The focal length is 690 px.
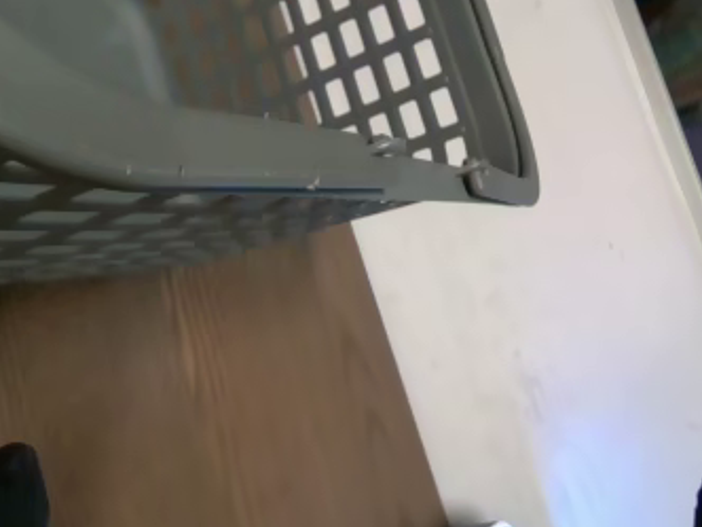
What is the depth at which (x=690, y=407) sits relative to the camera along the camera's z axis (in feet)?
2.260

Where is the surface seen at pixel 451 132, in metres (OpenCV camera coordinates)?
(0.065, -0.085, 0.441)

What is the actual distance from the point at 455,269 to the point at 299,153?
0.627 metres

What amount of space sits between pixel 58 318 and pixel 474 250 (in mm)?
467

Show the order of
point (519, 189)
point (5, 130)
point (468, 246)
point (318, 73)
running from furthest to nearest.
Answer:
1. point (468, 246)
2. point (318, 73)
3. point (519, 189)
4. point (5, 130)

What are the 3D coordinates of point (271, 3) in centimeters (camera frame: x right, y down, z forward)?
(-5.6, -18.4, 48.0)

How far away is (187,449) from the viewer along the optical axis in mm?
479

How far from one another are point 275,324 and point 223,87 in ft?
0.714

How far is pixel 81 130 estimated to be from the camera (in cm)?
10.1

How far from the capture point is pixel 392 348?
2.637 ft

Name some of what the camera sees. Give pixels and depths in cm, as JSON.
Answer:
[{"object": "grey lattice basket", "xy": [111, 136], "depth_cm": 10.6}]

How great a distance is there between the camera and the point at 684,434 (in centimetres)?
69.2

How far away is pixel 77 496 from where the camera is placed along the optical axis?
1.299 feet

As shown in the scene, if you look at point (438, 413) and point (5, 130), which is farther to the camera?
point (438, 413)

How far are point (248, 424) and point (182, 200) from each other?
350 millimetres

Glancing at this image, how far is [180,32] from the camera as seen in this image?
0.505m

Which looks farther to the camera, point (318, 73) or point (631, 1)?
point (631, 1)

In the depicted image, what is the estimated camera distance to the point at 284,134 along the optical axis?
0.506 feet
